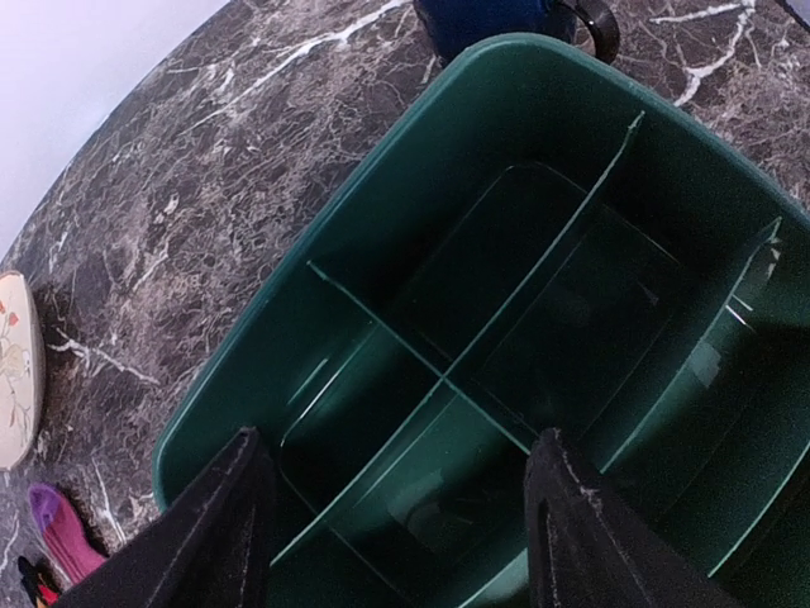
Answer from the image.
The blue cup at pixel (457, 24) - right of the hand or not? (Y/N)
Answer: Y
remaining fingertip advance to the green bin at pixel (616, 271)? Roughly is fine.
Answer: That'd be 12 centimeters.
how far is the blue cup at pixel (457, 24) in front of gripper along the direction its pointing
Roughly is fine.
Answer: 16 centimeters from the fingertips.
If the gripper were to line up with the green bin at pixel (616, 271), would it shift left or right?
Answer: Easy: right.
